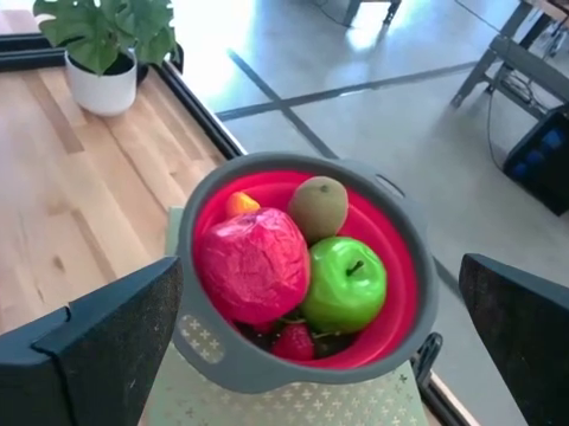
Does pixel <493, 191> lie farther from the camera than the bowl at <304, 278>? Reply YES or NO.
Answer:
YES.
Depth difference? pixel <260, 21> vs. pixel <426, 404>.
Answer:
236 cm.
If I drew a straight line from the bowl at <304, 278> to pixel <456, 194>, how long would it be?
Answer:
214 cm.
How far into the scene is pixel <256, 115>, counting from the camera?
Answer:
210 cm.
camera to pixel <456, 194> distance pls
Answer:
216 cm.
